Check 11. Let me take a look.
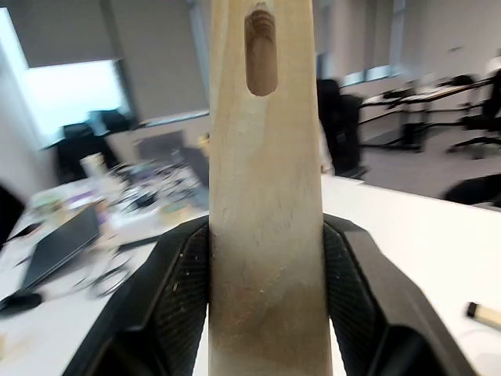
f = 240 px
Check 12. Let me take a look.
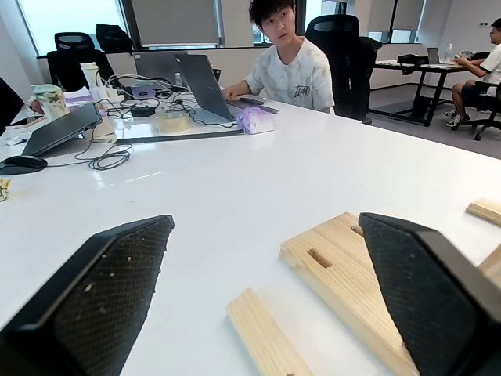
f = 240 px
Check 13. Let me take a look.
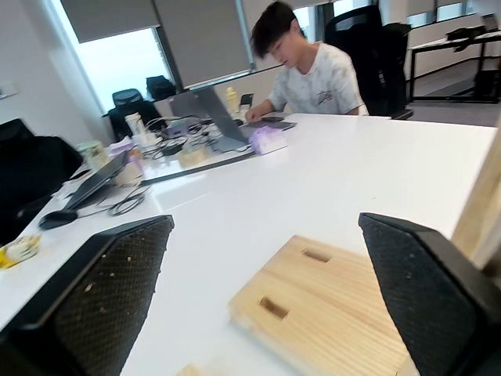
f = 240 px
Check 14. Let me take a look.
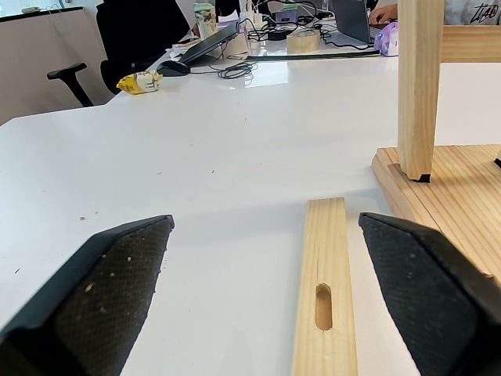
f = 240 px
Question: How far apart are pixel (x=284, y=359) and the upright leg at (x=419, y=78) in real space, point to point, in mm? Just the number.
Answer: 221

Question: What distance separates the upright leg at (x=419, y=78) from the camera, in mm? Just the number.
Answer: 182

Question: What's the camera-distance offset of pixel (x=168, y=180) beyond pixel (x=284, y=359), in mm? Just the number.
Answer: 157

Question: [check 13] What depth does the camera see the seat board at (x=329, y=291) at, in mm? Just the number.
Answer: 247

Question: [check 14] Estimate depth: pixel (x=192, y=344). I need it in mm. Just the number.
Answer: 155

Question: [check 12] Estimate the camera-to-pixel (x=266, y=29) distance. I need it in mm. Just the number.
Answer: 991

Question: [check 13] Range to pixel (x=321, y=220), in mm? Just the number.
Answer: 389

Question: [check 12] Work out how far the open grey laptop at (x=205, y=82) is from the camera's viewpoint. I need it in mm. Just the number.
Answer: 894

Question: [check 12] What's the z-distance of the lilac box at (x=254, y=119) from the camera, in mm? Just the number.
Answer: 770

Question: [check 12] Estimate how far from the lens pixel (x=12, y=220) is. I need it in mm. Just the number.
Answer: 411

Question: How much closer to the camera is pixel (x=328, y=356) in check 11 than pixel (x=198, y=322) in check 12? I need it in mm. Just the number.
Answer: 181

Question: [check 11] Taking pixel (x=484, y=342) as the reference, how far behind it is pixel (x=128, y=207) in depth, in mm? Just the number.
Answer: 677

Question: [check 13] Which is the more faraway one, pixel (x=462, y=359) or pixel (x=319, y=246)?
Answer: pixel (x=319, y=246)

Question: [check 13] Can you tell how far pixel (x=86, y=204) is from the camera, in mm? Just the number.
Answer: 744

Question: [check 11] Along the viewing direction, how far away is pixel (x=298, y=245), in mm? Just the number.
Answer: 77

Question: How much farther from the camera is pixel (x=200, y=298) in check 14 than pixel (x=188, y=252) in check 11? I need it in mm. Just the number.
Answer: 110

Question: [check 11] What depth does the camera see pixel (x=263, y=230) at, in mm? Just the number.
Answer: 78

